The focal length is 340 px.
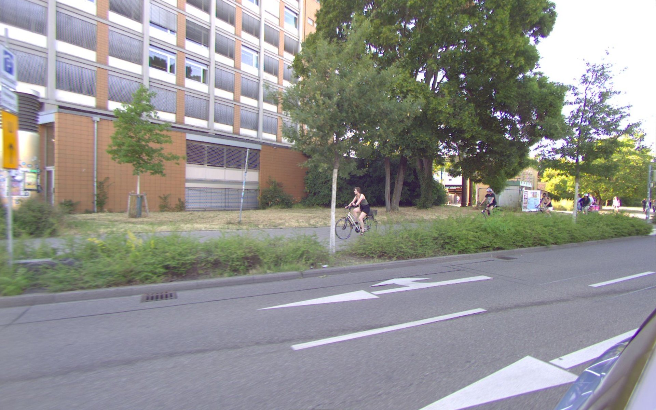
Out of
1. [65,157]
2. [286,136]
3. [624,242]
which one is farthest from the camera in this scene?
[65,157]

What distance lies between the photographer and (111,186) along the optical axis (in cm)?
1806

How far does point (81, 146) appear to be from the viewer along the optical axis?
17.0 meters

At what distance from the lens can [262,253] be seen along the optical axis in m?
6.85

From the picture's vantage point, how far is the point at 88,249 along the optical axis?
649 centimetres

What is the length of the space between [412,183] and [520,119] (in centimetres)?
1377

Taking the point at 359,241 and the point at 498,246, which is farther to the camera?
the point at 498,246

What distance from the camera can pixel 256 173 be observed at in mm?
25399

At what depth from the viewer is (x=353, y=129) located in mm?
7773

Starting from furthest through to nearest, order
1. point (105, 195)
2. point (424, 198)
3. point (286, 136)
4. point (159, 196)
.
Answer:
1. point (424, 198)
2. point (159, 196)
3. point (105, 195)
4. point (286, 136)

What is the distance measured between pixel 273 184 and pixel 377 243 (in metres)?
17.2

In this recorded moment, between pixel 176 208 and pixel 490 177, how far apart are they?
72.7 ft

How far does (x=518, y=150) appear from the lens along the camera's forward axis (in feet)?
64.3

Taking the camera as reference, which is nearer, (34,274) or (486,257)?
(34,274)

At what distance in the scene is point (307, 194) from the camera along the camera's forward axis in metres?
29.1

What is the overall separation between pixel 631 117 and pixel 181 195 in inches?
863

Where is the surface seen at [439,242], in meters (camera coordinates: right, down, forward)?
(3.23, 1.10, 9.44)

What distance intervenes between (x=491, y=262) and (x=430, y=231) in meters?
1.60

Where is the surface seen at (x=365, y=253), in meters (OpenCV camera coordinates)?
(1.06, 1.28, 8.61)

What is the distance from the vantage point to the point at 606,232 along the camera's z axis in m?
13.2

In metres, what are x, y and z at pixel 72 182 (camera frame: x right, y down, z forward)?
(-12.44, -0.89, 16.78)

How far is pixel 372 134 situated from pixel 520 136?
1740cm

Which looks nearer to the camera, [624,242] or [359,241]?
[359,241]
